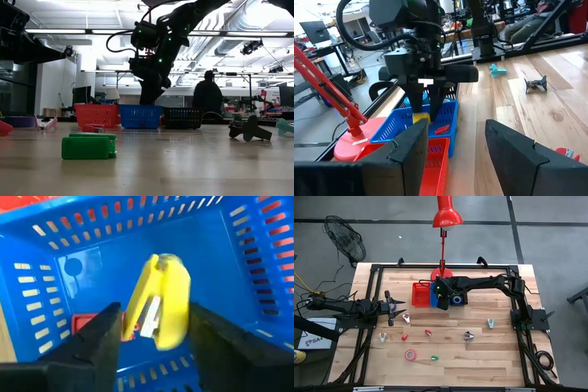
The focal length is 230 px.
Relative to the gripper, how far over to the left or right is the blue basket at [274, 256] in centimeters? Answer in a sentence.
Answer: To be in line with the blue basket at [274, 256], the fingertips should slide 7.2 centimetres to the right.
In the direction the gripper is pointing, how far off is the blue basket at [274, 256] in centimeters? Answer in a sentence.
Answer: Only counting the approach direction, the blue basket at [274, 256] is forward of the fingertip plane by 3.5 centimetres.
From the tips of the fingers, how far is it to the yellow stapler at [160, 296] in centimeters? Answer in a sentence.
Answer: Measured from the fingertips, the yellow stapler at [160, 296] is 1.1 centimetres away.
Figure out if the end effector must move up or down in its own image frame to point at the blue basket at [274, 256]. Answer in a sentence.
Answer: To point straight at the blue basket at [274, 256], the robot's hand shifts in its camera picture up.
